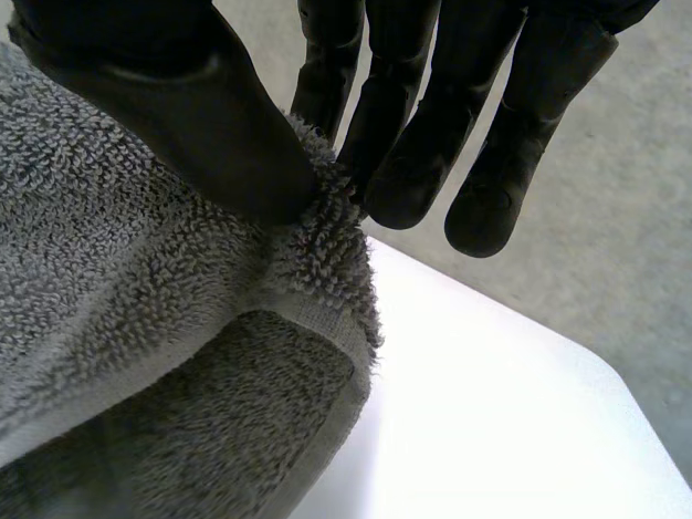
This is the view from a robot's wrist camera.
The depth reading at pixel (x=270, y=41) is 0.591 m.
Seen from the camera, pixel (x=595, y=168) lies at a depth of 0.549 m.
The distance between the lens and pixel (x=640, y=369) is 0.616 m.
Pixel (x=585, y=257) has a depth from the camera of 0.586 m.
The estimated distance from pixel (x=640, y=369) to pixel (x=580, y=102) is 0.379 m.
